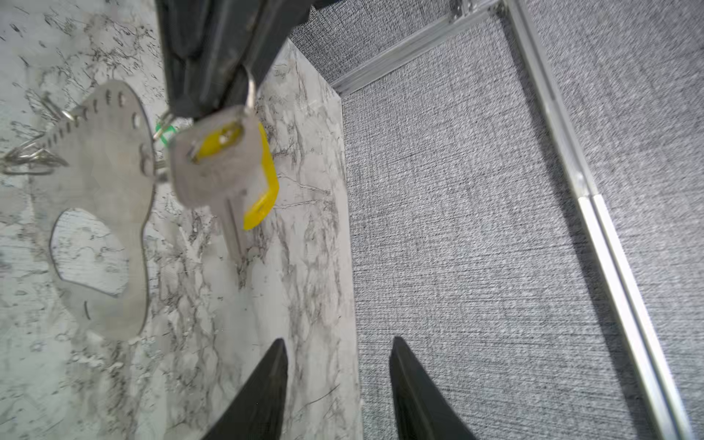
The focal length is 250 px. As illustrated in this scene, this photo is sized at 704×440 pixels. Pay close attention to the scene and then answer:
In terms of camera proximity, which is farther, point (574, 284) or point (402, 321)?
point (402, 321)

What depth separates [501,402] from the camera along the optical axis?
449 millimetres

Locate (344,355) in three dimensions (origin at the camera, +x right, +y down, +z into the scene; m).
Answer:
(0.006, 0.284, 0.517)

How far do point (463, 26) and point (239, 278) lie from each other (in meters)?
0.774

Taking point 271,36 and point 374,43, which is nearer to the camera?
point 271,36

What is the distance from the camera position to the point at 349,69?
2.575 feet

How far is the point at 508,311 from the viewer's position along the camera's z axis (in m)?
0.475

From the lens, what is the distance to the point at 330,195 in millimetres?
605

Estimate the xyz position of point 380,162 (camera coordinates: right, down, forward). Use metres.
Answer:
(0.110, -0.130, 0.703)

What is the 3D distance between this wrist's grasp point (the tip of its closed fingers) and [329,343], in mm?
437

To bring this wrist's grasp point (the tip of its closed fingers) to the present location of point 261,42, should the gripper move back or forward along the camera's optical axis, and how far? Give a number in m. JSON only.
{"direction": "back", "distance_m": 0.033}

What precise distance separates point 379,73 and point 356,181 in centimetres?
32.8

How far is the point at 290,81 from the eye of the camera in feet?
1.848

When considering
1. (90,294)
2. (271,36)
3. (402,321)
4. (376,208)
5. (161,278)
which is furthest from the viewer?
(376,208)

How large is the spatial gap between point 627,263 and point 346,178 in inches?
21.93

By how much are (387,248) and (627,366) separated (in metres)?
0.430

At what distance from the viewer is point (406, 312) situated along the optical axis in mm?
573

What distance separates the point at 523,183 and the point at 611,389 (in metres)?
0.337

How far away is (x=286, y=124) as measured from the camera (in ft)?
1.706

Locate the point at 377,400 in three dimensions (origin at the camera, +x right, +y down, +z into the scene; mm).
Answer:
(82, 400, 556)

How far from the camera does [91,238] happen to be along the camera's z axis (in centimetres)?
23.0

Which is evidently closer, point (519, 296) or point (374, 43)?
point (519, 296)

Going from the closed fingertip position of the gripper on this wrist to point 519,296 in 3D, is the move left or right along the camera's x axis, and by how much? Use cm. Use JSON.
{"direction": "right", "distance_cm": 34.1}

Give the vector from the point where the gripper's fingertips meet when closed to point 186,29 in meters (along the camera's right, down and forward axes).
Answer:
(-0.037, -0.092, -0.034)

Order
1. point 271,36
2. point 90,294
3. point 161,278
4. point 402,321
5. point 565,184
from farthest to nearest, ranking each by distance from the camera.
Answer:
point 402,321, point 565,184, point 161,278, point 90,294, point 271,36

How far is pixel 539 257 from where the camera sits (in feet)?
1.519

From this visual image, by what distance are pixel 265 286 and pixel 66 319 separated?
212mm
